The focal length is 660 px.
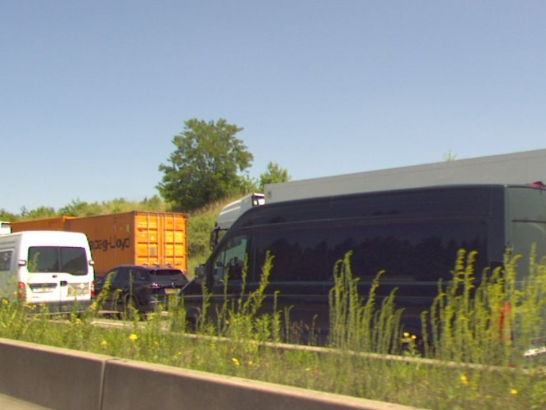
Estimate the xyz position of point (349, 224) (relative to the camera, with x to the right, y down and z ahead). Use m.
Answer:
(0.99, 0.24, 8.39)

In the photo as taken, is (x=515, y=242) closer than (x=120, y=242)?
Yes

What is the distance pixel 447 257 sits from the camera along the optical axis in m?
7.19

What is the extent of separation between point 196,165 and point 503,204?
165ft

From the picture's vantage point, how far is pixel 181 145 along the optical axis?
185ft

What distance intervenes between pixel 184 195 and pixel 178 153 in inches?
175

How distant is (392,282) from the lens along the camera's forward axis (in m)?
7.69

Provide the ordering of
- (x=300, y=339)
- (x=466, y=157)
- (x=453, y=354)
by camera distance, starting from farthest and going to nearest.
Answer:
(x=466, y=157)
(x=300, y=339)
(x=453, y=354)

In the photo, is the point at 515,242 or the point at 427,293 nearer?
the point at 515,242

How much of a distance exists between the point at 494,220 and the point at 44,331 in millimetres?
5309

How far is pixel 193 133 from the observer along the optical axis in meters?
57.8

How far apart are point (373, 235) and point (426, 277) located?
37.6 inches

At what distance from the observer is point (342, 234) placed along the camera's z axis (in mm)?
8386

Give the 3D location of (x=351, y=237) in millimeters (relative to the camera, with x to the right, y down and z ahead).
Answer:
(1006, 400, 8306)

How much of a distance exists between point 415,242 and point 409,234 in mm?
141

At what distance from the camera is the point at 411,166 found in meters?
16.6

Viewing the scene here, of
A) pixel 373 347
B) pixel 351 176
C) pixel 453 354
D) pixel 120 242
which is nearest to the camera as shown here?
pixel 453 354

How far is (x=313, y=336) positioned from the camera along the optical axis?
8599 mm

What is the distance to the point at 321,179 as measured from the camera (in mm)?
19011

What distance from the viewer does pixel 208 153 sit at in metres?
54.3

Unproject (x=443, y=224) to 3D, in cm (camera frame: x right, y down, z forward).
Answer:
(193, 20, 732)

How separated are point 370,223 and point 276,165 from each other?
4163 cm

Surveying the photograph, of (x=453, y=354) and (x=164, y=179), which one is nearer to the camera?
(x=453, y=354)
